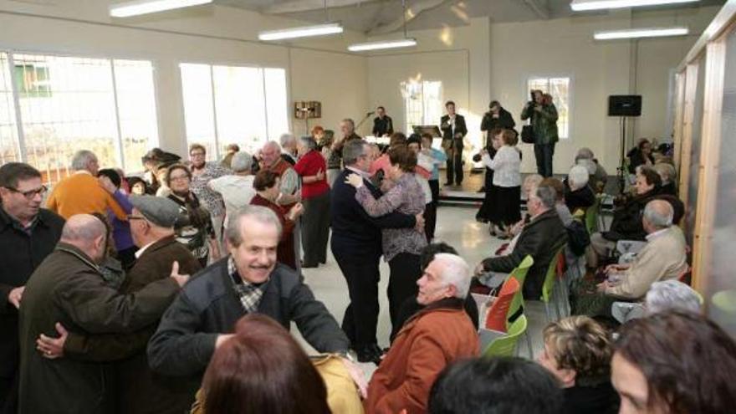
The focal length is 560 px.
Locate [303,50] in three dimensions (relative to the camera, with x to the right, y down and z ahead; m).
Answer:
(-1.39, -3.35, 12.07)

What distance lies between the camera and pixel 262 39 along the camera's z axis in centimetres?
1010

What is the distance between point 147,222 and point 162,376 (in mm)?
629

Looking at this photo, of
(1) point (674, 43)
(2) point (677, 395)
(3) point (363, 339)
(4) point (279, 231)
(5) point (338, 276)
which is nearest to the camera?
(2) point (677, 395)

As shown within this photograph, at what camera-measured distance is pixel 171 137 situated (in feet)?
30.0

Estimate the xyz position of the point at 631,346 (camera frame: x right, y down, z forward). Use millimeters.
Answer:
(563, 298, 1203)

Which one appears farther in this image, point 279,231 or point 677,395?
point 279,231

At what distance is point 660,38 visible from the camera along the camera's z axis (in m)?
12.0

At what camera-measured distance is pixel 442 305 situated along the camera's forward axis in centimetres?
226

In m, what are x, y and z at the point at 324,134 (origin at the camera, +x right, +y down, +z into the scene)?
(-0.69, -1.16, 9.02)

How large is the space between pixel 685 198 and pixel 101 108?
25.2ft

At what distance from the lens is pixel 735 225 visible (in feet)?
9.50

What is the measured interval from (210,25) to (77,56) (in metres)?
2.66

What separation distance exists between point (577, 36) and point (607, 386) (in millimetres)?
12015

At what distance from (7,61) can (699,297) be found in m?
7.54

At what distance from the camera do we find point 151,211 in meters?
2.26

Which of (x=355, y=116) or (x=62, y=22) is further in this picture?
(x=355, y=116)

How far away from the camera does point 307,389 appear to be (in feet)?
3.64

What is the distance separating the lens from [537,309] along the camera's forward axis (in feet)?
16.8

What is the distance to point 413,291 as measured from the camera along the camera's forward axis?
395 cm

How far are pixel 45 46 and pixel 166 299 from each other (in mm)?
6615

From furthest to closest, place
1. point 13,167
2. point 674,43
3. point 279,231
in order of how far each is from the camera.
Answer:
point 674,43
point 13,167
point 279,231

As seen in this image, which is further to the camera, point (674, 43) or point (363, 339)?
point (674, 43)
